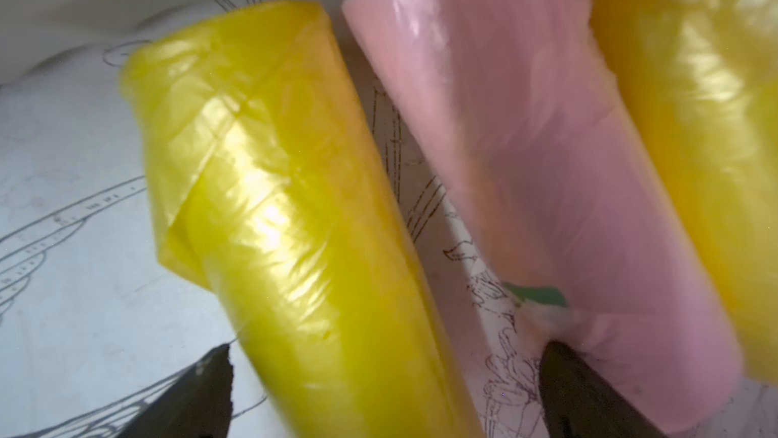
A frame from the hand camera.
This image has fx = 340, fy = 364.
[request] If the pink roll @ [468, 8] started tipping sideways toward the yellow roll @ [279, 223], which side of the pink roll @ [468, 8], right or left as the camera sees it, would need a brace?
[reply] left
[request] If someone at the camera is told to take the leftmost of the two, which do they pick, the yellow roll @ [279, 223] or the pink roll @ [468, 8]?
[reply] the yellow roll
